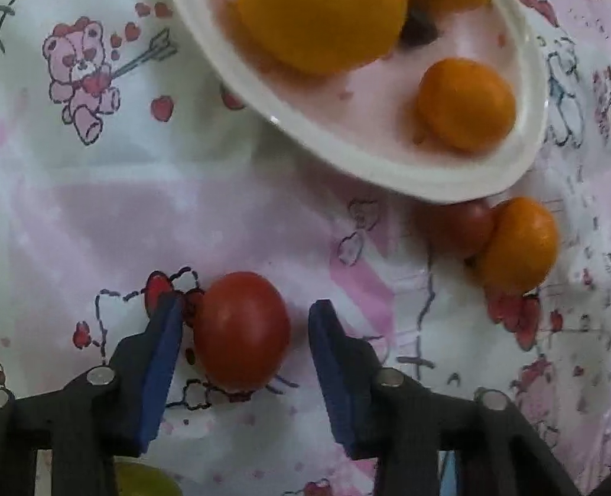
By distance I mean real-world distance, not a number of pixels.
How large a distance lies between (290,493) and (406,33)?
20.7cm

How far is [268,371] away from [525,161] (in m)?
0.138

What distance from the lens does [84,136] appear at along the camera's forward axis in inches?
4.08

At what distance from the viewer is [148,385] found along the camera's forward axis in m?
0.075

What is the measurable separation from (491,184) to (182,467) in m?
0.160

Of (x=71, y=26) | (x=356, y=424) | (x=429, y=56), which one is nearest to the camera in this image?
(x=356, y=424)

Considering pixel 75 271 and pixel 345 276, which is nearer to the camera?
pixel 75 271

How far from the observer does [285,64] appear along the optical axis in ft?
0.421

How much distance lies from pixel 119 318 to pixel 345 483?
0.113 meters

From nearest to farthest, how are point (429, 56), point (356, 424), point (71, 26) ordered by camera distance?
point (356, 424) → point (71, 26) → point (429, 56)

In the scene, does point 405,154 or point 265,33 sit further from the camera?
point 405,154

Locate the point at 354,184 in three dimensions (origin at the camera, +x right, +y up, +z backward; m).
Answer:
(0.019, 0.025, -0.141)

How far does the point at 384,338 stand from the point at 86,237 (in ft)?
0.391

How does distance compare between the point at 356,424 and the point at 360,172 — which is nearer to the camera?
the point at 356,424

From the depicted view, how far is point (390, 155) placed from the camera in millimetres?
132

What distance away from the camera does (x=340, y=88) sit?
14.3cm

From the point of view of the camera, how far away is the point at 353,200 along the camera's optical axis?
141 mm

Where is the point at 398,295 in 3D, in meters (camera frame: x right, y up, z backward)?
(0.039, -0.020, -0.148)

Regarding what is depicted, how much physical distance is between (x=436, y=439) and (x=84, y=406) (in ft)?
0.237

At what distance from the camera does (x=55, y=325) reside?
97 millimetres

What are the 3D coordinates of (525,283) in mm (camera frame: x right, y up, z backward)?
(96, -17, -136)

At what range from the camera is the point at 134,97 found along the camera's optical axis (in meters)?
0.111

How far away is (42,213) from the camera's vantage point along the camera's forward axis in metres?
0.099
